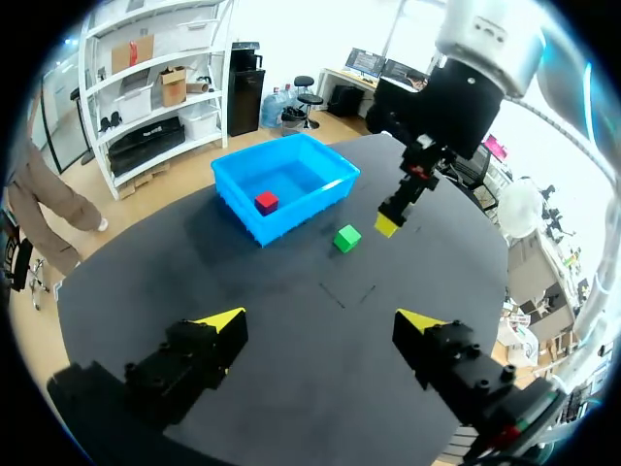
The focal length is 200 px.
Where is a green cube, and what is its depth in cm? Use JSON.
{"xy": [347, 237], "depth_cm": 32.4}
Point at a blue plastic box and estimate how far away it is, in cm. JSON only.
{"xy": [309, 177], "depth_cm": 43.2}
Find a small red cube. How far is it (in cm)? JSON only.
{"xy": [266, 201], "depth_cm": 32.1}
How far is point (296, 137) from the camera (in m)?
0.402
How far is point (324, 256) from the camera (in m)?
0.327
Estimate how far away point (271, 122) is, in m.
1.892
